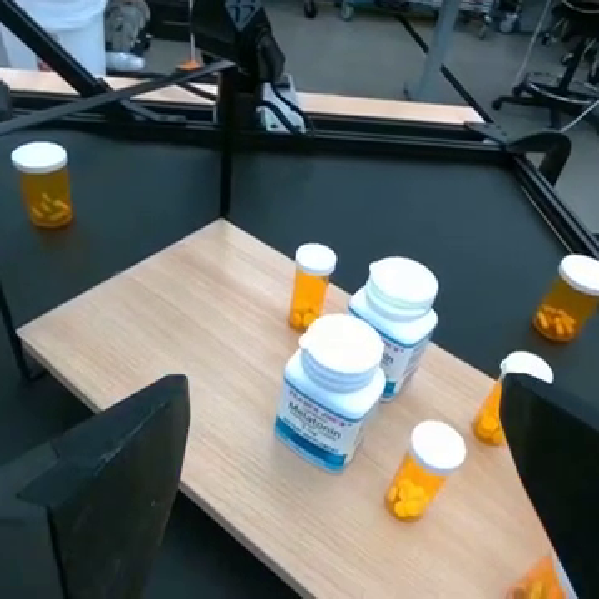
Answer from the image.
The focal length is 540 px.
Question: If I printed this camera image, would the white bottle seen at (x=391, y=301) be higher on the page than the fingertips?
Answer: Yes.

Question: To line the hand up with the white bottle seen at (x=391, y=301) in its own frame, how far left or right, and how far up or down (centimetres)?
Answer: It's 4.4 centimetres right and 5.1 centimetres down.

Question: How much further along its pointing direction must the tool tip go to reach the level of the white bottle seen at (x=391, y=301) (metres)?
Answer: I'd say 0.188 metres.

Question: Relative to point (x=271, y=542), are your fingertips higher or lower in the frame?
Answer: In the frame, the fingertips appear higher than point (x=271, y=542).

